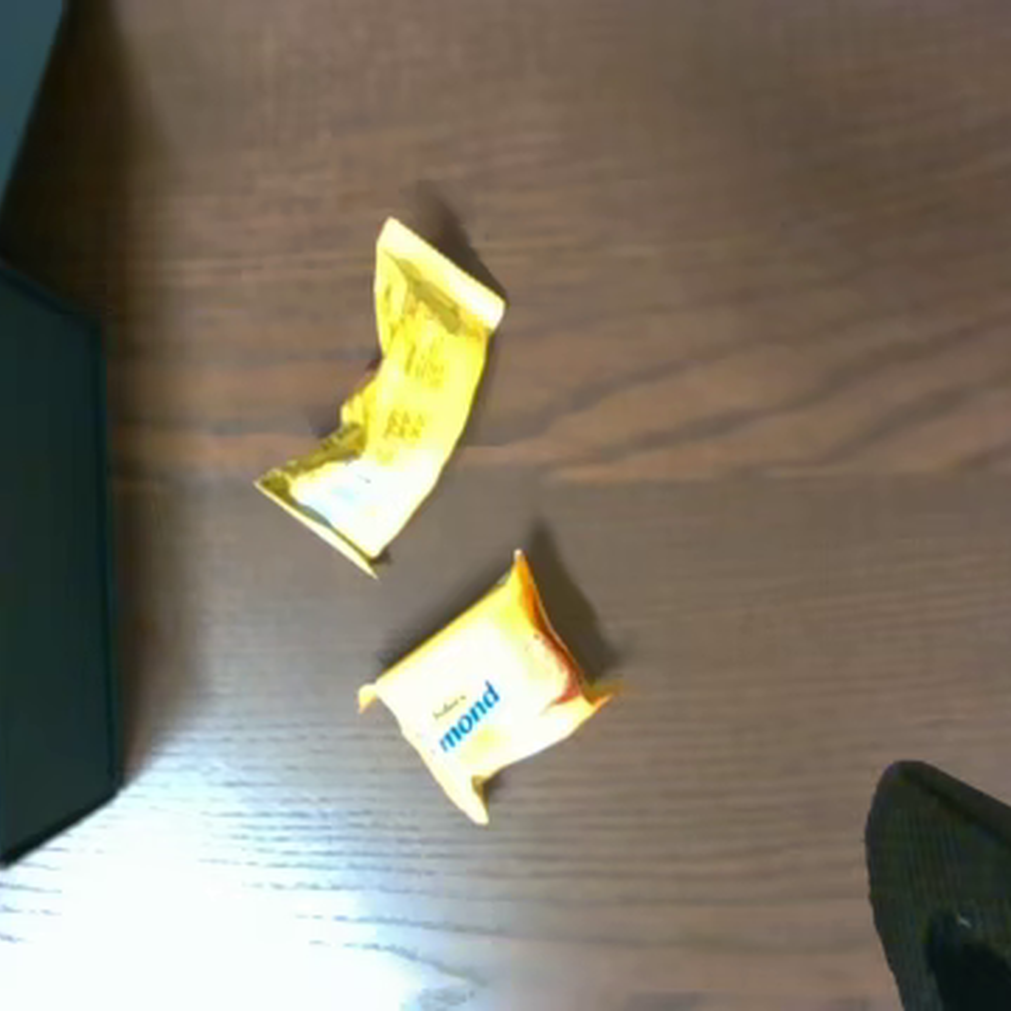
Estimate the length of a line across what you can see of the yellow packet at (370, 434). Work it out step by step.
Physical span ≈ 10.5 cm
Edges: (321, 535), (454, 265)
Span in pixels = √((454 - 321)² + (535 - 265)²) = 301 px
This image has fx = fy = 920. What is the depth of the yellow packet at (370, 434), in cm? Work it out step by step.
Depth = focal length × physical span / span in pixels = 920 × 10.5 / 301 = 32.1 cm
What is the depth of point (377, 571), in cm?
33.3
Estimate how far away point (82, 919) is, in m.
0.338
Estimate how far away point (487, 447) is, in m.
0.333
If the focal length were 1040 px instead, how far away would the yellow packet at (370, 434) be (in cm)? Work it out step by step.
Depth = focal length × physical span / span in pixels = 1040 × 10.5 / 301 = 36.3 cm
